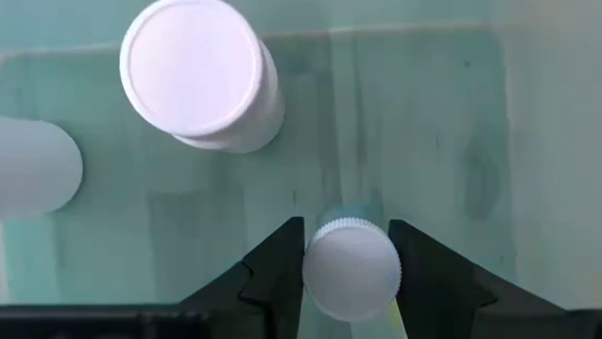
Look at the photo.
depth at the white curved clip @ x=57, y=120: Not visible
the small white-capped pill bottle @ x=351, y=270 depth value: 9cm
